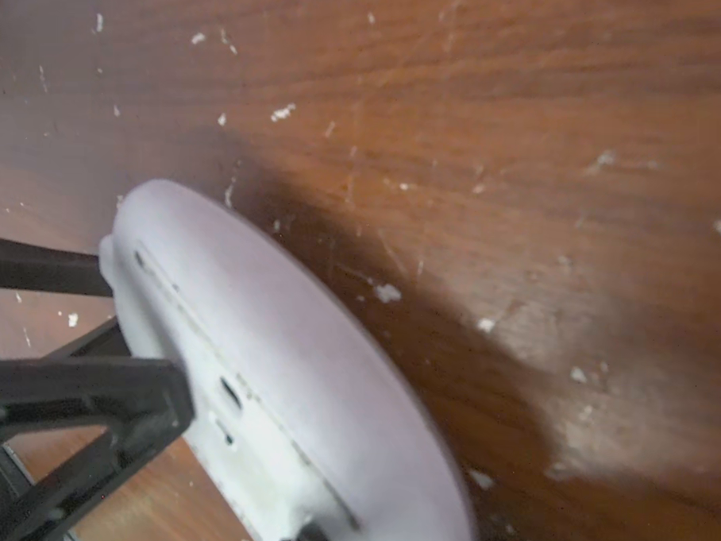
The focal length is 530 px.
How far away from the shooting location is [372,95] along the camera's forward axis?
9.8 cm

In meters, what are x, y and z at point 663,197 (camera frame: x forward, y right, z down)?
(0.069, 0.040, -0.009)

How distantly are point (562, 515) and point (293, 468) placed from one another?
0.151ft

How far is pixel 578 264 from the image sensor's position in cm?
7.9

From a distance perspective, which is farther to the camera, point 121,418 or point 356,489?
point 121,418

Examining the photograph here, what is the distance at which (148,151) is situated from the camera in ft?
0.526

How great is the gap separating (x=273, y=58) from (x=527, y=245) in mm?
67

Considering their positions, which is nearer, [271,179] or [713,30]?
[713,30]

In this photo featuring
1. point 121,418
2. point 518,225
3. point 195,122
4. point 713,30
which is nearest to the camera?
point 713,30

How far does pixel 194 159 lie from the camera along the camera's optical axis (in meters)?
0.143

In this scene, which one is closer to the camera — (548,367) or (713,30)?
(713,30)

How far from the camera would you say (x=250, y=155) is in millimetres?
127

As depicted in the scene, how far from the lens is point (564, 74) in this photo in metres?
0.074

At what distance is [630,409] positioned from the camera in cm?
7.8

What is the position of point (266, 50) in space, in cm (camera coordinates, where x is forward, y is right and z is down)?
(11.5, -2.0, -4.4)

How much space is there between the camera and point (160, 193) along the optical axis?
0.386 ft

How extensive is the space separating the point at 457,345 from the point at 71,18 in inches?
6.51

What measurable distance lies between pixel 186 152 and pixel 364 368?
0.086 metres

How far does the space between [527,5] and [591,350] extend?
0.048m

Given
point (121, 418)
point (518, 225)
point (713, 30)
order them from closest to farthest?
point (713, 30) < point (518, 225) < point (121, 418)

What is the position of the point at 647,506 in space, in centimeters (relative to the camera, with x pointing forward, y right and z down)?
(8.0, 4.3, 3.3)

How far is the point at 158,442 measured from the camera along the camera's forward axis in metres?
0.120
